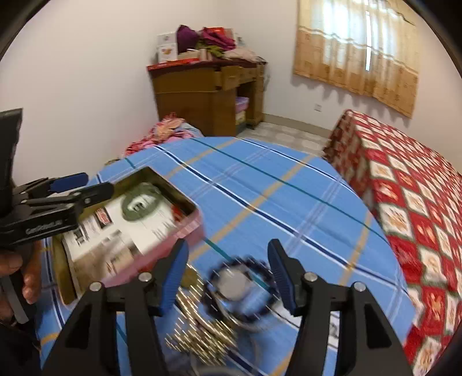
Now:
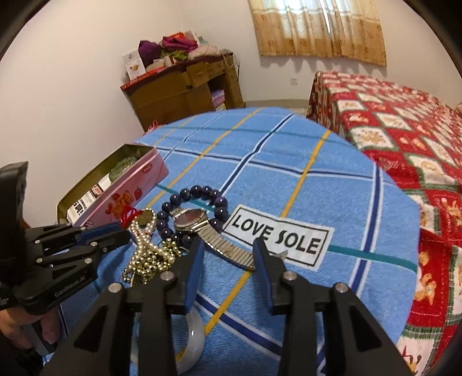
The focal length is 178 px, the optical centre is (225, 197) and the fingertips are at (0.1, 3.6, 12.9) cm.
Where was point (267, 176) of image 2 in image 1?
[319, 262]
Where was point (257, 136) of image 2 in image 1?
[308, 202]
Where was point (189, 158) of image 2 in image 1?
[235, 205]
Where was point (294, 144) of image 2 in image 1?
[345, 227]
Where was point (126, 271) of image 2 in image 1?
[171, 338]
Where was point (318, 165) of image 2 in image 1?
[362, 260]
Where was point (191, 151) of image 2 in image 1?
[236, 195]
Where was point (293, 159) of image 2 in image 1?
[342, 246]
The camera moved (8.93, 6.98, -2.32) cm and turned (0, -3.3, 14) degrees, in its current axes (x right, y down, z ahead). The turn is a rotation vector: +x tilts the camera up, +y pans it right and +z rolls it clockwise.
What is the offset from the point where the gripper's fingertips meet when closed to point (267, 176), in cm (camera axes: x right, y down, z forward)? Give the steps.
Match in image 1: (319, 262)
Lens distortion: too large to triangulate
Depth by eye ≈ 19.4 cm
Right of the camera = (x - centre x) × depth / focal length = (267 - 225) × 19.4 / 178 = 4.6 cm
Down from the camera = (y - centre y) × depth / focal length = (176 - 197) × 19.4 / 178 = -2.3 cm
Offset = (right, down, depth) - fingertips = (4.6, -2.3, 19.4) - (0.1, 3.6, 12.9) = (4.5, -5.9, 6.5) cm
Between the fingers? no
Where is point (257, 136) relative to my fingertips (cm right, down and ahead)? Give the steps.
Match in image 1: (308, 202)
Lens distortion: too large to triangulate
Depth by eye ≈ 26.0 cm
Right of the camera ≈ 4.9 cm
Down from the camera ≈ -9.3 cm
Offset = (right, down, depth) - fingertips = (4.9, -9.3, 26.0) - (0.1, 3.6, 12.9) = (4.8, -12.9, 13.1) cm
Between the fingers? no
